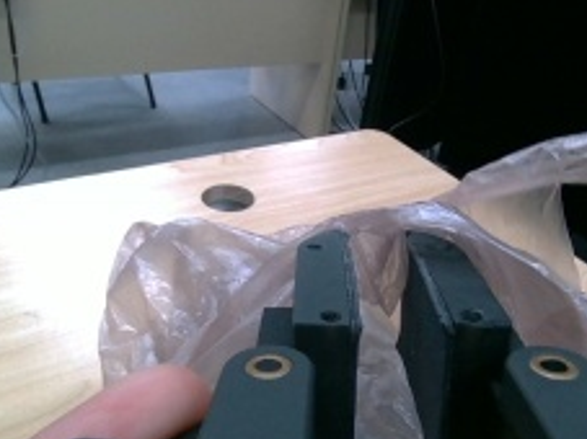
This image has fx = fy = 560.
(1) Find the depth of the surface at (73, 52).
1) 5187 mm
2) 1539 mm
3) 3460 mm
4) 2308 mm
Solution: 2
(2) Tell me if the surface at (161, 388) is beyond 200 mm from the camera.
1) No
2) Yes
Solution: 1
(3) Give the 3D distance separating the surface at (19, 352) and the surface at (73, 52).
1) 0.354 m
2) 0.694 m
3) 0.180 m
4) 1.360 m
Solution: 4
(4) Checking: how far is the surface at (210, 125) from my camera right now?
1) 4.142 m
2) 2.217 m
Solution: 2
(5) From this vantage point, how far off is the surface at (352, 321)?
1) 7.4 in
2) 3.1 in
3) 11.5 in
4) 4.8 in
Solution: 2
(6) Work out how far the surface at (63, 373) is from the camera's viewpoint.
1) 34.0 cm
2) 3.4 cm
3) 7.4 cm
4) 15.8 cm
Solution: 1
